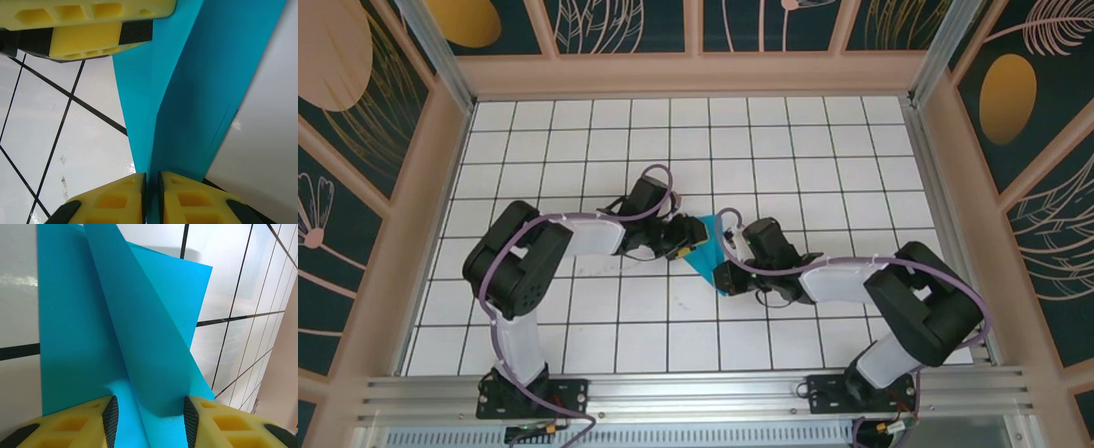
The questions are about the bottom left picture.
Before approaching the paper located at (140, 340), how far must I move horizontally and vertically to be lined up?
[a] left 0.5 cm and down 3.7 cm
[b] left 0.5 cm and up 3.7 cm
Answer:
[b] left 0.5 cm and up 3.7 cm
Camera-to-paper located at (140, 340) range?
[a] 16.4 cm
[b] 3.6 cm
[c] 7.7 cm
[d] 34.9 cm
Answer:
[c] 7.7 cm
